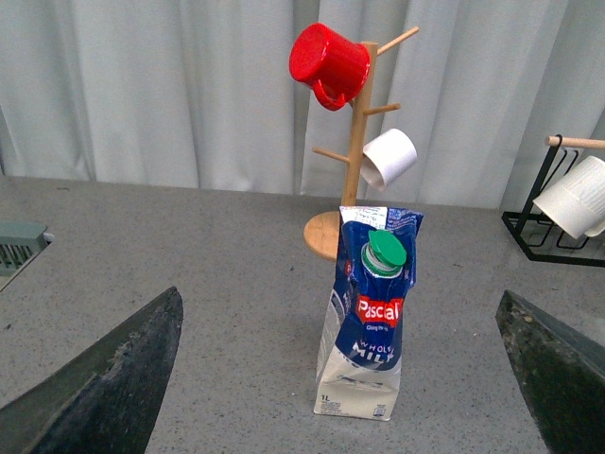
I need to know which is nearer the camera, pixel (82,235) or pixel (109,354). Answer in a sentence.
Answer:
Of pixel (82,235) and pixel (109,354), nearest the camera position is pixel (109,354).
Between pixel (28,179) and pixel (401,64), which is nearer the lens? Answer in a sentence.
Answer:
Of pixel (401,64) and pixel (28,179), the shallower in depth is pixel (401,64).
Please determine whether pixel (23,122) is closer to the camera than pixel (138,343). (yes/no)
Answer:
No.
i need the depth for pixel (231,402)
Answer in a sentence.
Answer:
In camera coordinates, pixel (231,402) has a depth of 370 mm.
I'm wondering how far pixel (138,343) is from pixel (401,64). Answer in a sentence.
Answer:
The vector from pixel (401,64) to pixel (138,343) has a length of 602 mm.
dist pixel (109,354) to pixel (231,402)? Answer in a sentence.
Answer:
Pixel (231,402) lies at a distance from pixel (109,354) of about 332 mm.
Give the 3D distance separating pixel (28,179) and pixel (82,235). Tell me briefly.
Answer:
Straight-line distance, pixel (28,179) to pixel (82,235): 257 mm.
